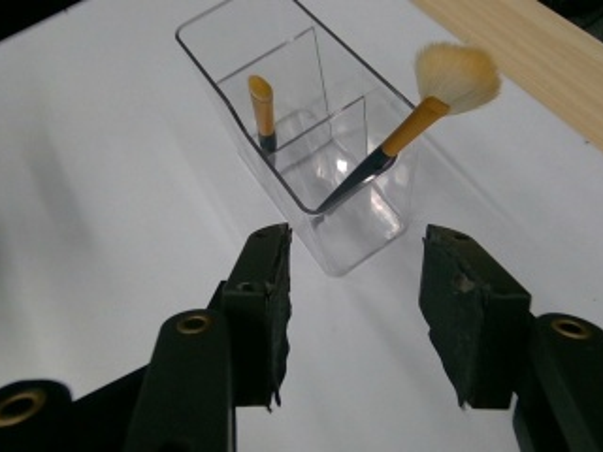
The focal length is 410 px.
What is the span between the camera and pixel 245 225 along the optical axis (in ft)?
0.903

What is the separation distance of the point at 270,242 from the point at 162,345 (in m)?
0.035

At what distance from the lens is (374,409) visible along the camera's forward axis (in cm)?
21.3

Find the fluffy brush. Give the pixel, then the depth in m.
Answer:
(445, 89), 0.127 m

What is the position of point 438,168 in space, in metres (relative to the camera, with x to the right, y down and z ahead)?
(0.091, -0.038, 0.269)

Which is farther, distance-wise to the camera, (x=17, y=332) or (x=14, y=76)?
(x=14, y=76)

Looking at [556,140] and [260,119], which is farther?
[556,140]

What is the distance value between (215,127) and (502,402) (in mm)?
287

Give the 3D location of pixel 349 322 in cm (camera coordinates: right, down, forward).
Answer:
(2.8, 5.6, 23.5)

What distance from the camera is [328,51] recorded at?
0.205 m

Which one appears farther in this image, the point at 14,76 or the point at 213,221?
the point at 14,76

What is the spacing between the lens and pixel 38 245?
298 millimetres

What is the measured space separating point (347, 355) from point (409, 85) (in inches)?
7.96

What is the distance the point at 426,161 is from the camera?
273 millimetres

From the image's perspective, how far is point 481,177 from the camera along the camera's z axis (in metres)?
0.261

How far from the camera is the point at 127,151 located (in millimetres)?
322

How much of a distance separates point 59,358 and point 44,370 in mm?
11

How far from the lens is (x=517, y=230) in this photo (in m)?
0.242

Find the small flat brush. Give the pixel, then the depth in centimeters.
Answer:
(262, 112), 14.9 centimeters
